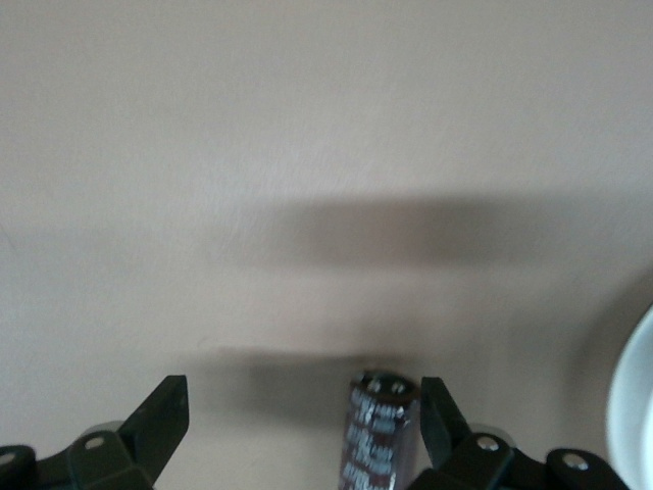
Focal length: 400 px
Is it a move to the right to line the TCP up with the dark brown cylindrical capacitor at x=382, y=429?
yep
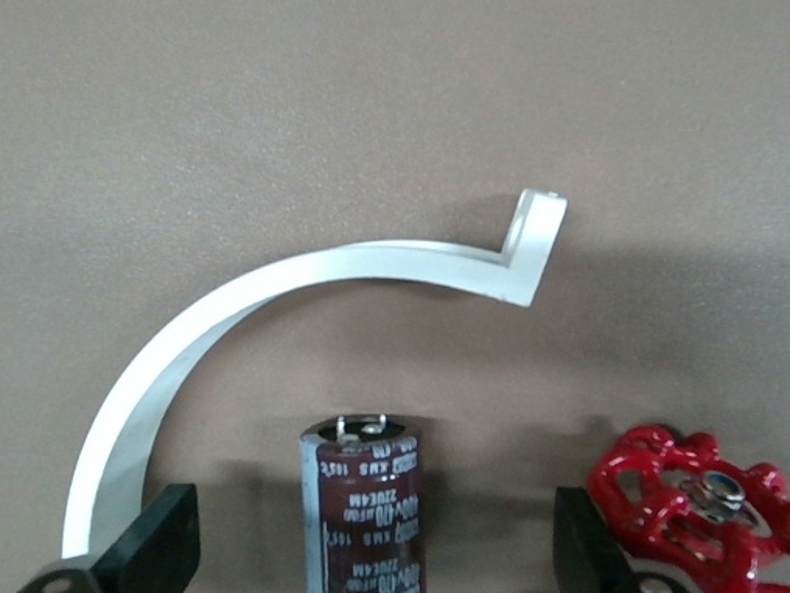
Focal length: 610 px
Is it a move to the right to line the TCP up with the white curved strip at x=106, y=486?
nope
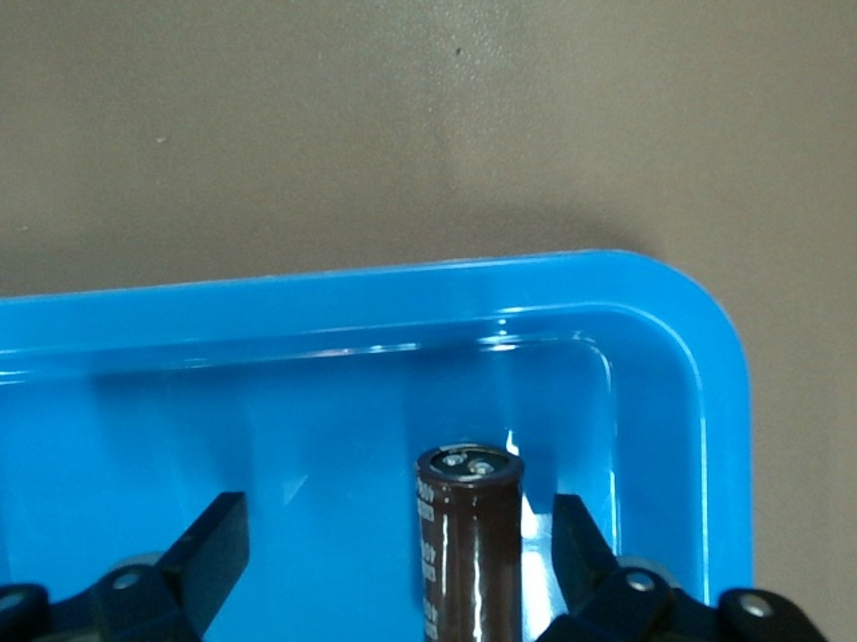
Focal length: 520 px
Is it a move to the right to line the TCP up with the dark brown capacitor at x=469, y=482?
yep
